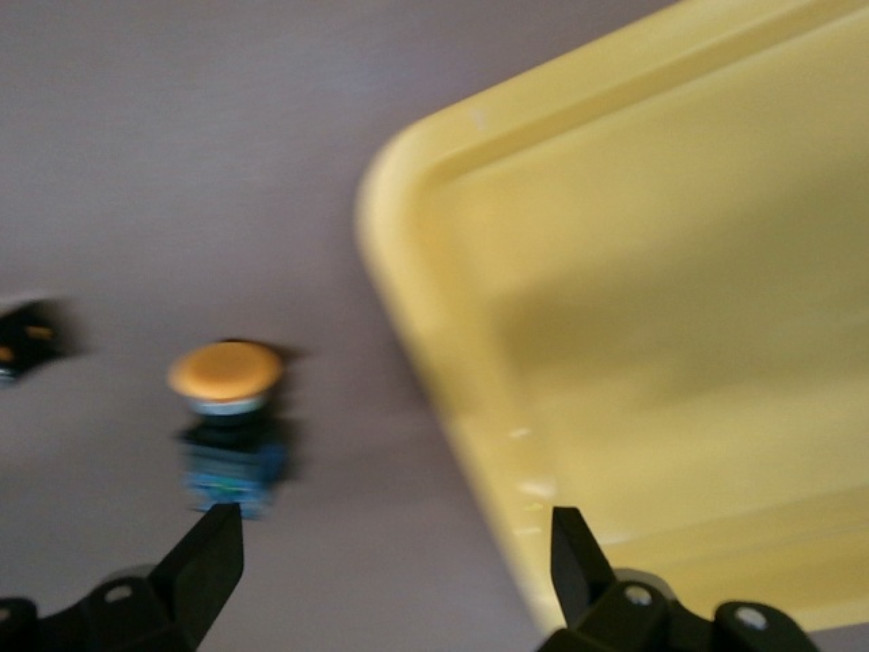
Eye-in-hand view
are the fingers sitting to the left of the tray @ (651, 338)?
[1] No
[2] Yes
2

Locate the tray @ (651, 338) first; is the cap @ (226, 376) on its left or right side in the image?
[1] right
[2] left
2

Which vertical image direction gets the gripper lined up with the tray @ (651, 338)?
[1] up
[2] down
1

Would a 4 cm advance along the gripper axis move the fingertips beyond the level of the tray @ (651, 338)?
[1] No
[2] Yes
1

